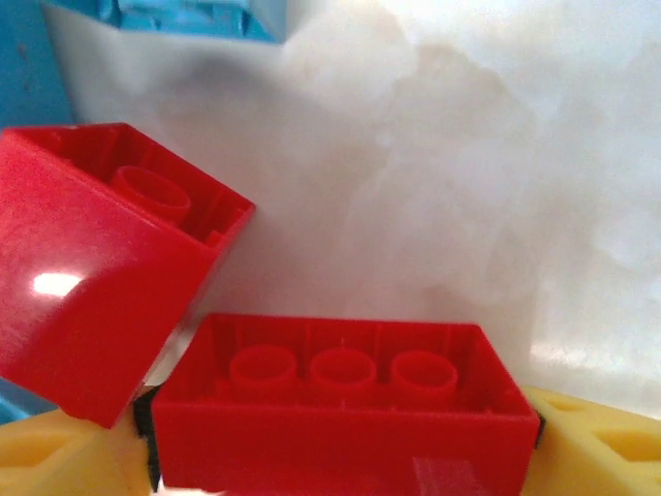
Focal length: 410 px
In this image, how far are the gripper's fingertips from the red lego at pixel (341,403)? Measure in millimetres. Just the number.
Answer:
20
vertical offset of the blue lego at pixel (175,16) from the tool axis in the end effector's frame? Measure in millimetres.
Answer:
79 up
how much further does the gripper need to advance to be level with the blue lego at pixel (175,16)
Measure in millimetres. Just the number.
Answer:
13
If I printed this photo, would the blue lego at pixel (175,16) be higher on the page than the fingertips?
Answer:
yes
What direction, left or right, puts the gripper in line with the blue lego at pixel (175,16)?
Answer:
left
